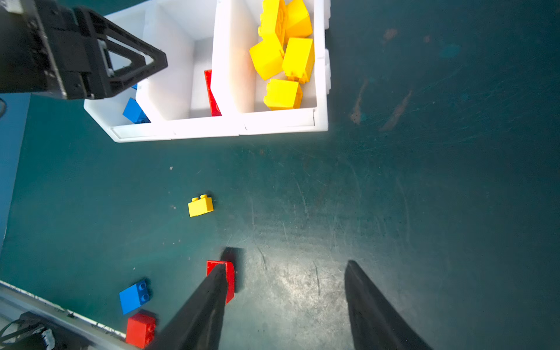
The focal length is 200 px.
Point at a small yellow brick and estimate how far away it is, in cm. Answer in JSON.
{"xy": [200, 206], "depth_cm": 28.9}
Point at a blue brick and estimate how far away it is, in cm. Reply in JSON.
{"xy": [133, 295], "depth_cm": 30.6}
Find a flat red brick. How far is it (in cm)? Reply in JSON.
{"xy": [232, 278], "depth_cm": 26.8}
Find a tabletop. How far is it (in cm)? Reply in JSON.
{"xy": [394, 212], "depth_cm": 22.6}
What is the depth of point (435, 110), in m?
0.225
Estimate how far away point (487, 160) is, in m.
0.205
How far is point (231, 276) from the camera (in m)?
0.265
